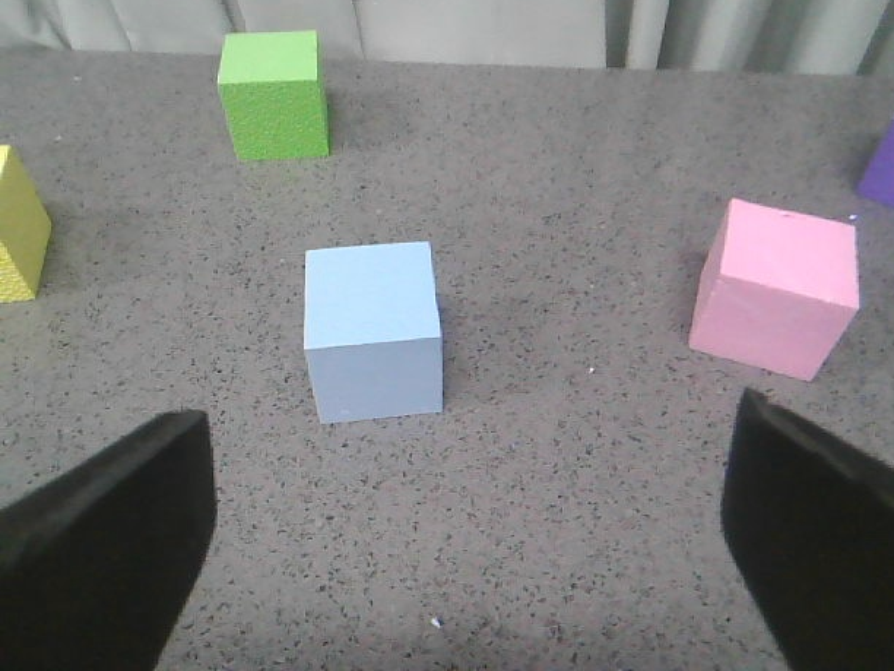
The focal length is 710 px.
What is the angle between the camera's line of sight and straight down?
~39°.
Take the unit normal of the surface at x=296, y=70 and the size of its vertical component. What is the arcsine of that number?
~88°.
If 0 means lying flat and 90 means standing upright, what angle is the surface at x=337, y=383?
~90°.
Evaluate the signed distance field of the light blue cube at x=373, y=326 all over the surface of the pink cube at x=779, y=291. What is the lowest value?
~134 millimetres.
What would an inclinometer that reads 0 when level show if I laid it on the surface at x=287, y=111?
~88°.
